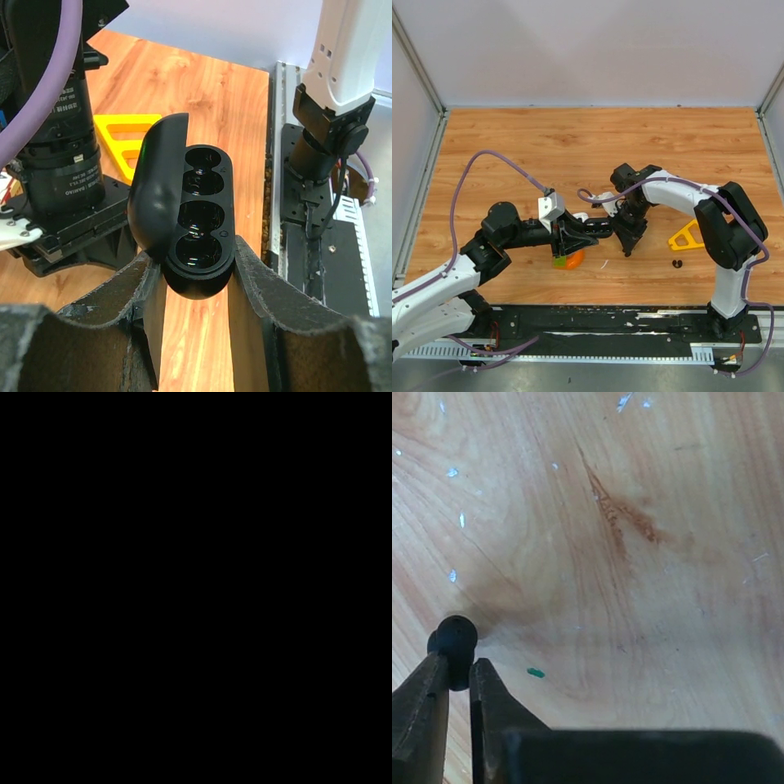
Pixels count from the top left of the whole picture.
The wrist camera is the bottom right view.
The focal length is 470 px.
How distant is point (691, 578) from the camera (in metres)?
0.125

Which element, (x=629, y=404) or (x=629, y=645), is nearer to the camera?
(x=629, y=404)

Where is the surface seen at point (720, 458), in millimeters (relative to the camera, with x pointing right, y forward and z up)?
(26, 106, 27)

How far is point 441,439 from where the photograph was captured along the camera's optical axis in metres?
0.115

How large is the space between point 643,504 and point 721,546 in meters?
0.020

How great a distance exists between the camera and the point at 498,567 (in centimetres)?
13.6

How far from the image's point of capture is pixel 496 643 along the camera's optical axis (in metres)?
0.155

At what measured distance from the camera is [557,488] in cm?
11.7

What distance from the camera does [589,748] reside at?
3.4 cm

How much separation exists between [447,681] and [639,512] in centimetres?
7.6

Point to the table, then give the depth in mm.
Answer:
[696,478], 109 mm

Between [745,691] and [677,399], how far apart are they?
0.271 ft

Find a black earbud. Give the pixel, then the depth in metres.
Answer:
(452,636), 0.144 metres

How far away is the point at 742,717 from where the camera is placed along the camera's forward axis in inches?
5.88

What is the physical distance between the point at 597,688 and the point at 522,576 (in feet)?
0.153

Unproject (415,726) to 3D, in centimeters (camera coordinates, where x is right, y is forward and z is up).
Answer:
(-3.2, 8.3, -2.6)

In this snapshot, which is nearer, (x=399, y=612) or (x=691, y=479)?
(x=691, y=479)

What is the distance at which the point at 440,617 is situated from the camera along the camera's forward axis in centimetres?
15.4
